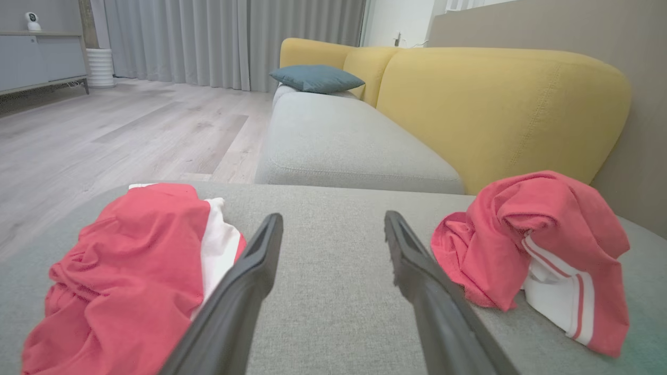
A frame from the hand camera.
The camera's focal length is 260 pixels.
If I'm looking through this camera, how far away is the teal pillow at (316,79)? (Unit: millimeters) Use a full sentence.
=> From the viewpoint of this photo, the teal pillow at (316,79) is 1612 mm away.
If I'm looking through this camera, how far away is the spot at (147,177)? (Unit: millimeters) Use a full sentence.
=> From the viewpoint of this photo, the spot at (147,177) is 1120 mm away.
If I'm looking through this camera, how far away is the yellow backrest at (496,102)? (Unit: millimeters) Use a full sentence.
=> From the viewpoint of this photo, the yellow backrest at (496,102) is 681 mm away.
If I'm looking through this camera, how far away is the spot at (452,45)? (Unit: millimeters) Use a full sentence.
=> From the viewpoint of this photo, the spot at (452,45) is 1441 mm away.
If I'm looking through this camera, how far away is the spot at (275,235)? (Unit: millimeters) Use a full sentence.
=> From the viewpoint of this photo, the spot at (275,235) is 91 mm away.
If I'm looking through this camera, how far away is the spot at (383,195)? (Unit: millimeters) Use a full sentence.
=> From the viewpoint of this photo, the spot at (383,195) is 459 mm away.
